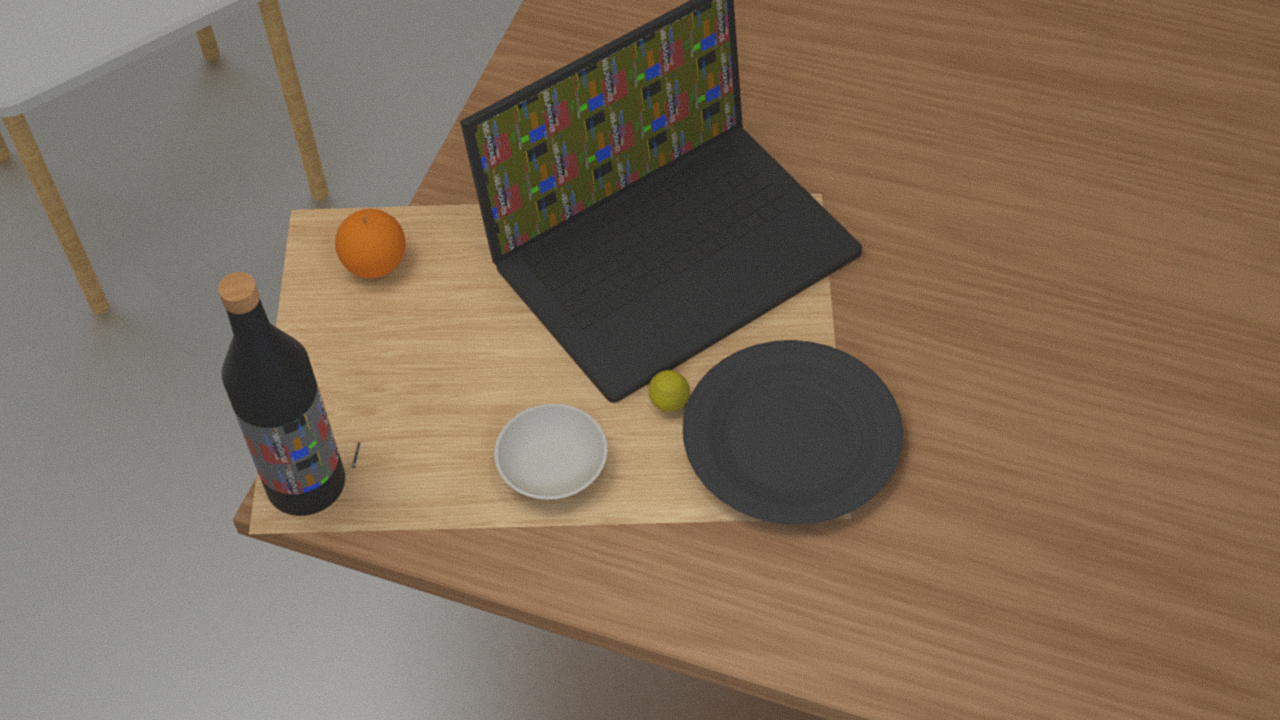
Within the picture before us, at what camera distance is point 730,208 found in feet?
6.137

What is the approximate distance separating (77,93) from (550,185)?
1484 millimetres

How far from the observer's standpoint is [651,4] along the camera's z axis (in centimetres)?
206.5

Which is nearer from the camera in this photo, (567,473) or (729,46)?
(567,473)

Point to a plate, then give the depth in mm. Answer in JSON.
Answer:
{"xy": [792, 432], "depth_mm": 1719}

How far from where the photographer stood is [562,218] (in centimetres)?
185.5

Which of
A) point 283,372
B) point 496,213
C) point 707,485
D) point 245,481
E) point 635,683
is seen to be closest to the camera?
point 283,372

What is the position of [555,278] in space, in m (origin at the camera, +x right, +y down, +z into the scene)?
(-0.085, -0.082, 1.824)

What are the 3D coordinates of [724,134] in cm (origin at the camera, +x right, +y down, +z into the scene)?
(9.0, -24.0, 192.6)

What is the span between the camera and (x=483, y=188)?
5.777 feet

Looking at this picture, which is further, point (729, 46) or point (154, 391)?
point (154, 391)

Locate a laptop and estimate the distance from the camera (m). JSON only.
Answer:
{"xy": [645, 201], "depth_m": 1.879}

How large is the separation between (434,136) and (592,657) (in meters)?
0.965

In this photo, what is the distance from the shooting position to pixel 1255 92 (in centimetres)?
195.6

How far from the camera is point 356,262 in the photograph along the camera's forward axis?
180.7cm

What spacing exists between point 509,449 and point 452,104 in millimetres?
1365

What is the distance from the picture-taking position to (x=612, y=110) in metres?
1.800

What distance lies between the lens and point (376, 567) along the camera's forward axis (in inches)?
65.47

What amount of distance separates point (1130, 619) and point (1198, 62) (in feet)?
2.291
